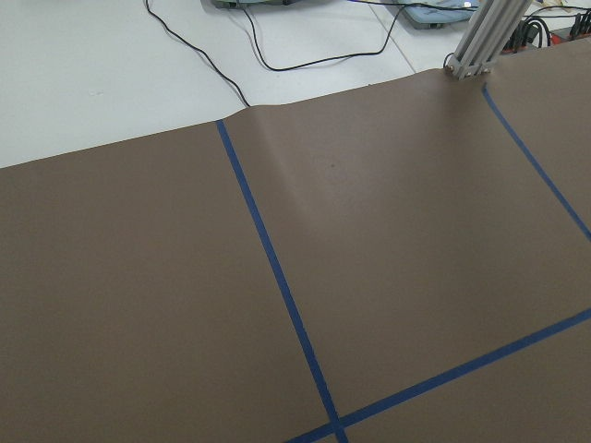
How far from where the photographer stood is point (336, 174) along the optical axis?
55.5cm

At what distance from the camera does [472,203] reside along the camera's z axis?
556mm

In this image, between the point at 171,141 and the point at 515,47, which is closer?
the point at 171,141

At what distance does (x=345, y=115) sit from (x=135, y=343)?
39.7 centimetres

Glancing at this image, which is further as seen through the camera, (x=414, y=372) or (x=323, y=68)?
(x=323, y=68)

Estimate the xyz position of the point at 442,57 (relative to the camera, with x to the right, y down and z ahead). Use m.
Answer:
(0.285, -0.323, 0.832)

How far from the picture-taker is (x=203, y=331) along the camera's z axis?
44.7cm

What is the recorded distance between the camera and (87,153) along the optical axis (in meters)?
0.531

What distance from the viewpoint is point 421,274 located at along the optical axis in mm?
502

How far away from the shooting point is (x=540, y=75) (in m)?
0.685

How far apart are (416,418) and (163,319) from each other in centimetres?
27.5

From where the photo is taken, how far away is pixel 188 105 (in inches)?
28.12

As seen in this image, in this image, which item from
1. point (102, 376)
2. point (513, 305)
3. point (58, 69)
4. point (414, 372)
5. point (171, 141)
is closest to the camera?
point (102, 376)

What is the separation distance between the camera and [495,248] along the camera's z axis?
20.79 inches

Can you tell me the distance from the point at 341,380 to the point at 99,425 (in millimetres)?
234

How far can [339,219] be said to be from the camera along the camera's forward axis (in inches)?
20.67

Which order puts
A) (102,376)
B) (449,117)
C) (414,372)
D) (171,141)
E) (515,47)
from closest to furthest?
(102,376), (414,372), (171,141), (449,117), (515,47)

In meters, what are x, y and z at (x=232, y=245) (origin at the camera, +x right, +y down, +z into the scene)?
(-0.073, 0.025, 0.495)

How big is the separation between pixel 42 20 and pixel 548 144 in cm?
87.3

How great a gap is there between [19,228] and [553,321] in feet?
2.010

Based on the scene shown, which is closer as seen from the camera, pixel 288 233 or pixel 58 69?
pixel 288 233

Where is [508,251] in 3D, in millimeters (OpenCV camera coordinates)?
(261, 34, 528)

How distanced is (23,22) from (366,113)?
2.100 feet
